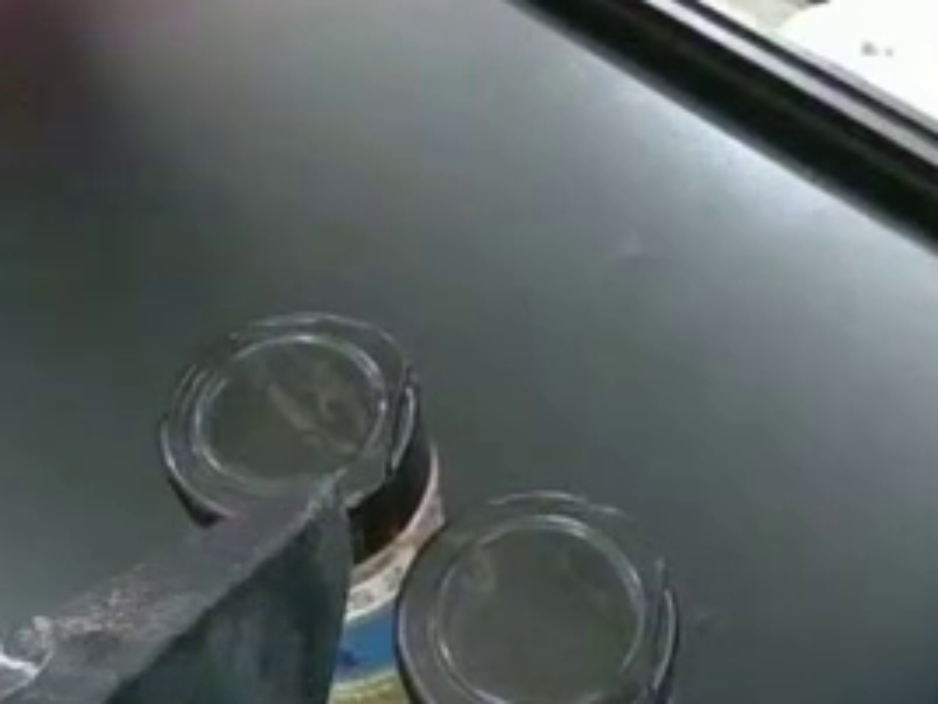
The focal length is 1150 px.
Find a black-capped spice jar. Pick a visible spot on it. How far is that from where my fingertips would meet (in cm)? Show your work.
Where the fingertips would meet: pixel (748, 541), depth ~ 10.9 cm
Black-capped spice jar: pixel (540, 597), depth ~ 17.6 cm
Forward = object depth - fingertip depth = 17.6 - 10.9 = 6.7 cm
Right of the fingertips ~ -2.5 cm
Down from the fingertips ~ 2.0 cm
Straight-line distance = sqrt(forward**2 + right**2 + down**2) = sqrt(6.7**2 + (-2.5)**2 + 2.0**2) = 7.4 cm
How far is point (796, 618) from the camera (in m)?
0.287
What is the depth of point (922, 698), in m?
0.276
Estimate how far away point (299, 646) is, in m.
0.093
